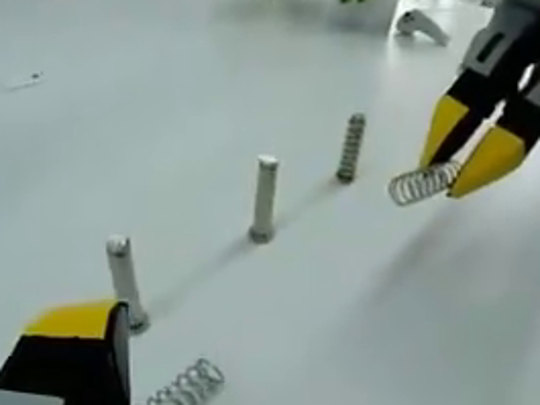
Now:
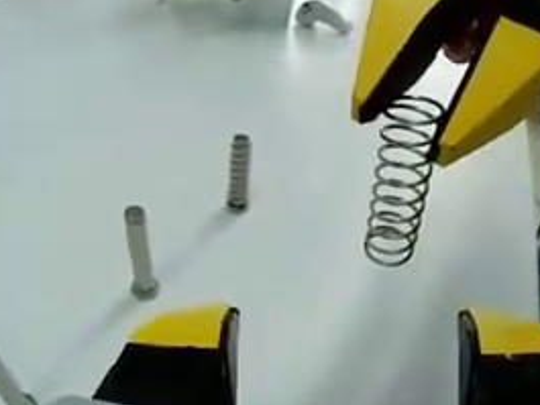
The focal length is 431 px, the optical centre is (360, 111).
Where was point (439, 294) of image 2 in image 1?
[515, 269]
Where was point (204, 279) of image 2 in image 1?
[308, 235]
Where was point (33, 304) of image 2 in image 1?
[152, 237]
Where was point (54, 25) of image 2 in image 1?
[164, 11]
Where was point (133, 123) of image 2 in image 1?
[248, 101]
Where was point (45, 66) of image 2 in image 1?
[160, 45]
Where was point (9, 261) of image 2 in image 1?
[129, 201]
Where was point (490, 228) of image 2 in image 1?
out of view
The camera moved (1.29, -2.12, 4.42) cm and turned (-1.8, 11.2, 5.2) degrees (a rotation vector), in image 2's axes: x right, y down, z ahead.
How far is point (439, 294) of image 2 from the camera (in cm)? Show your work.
Match in image 1: (515, 269)
Lens distortion: too large to triangulate
Estimated depth ~ 25.3 cm
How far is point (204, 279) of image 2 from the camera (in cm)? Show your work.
Match in image 1: (308, 235)
Lens distortion: too large to triangulate
Estimated depth ~ 22.8 cm
